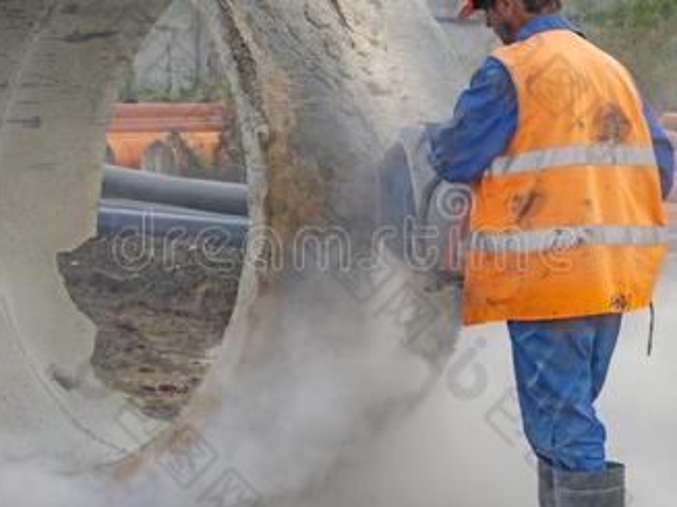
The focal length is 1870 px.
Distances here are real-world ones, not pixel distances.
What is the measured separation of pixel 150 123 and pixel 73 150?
16.9ft

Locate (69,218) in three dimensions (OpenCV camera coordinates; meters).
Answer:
(-1.02, -0.13, 7.07)

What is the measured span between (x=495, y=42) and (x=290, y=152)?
8.94 metres

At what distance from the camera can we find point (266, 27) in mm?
5182

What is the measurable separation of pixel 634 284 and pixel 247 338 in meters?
1.04

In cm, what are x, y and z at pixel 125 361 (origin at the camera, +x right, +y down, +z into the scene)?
(-88, 45, 774)

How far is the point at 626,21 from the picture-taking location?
14.7m

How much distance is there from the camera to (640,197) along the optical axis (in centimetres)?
477

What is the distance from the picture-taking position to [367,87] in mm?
5324

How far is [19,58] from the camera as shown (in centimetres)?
671

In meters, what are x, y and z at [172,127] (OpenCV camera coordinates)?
(-1.08, -0.83, 12.23)

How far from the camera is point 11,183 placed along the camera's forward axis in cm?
685

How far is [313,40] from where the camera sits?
5.30m

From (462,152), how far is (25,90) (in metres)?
2.57

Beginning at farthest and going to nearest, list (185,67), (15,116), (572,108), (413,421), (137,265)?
(185,67), (137,265), (15,116), (413,421), (572,108)

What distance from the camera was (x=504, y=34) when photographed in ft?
16.2

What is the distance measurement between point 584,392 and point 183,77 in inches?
430

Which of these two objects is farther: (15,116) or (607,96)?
(15,116)

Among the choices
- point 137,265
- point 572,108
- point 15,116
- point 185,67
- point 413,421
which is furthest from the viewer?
point 185,67

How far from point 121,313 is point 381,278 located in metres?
3.63

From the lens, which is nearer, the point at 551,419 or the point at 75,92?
the point at 551,419

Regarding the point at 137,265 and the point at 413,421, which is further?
the point at 137,265

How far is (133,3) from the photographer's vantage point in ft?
22.3
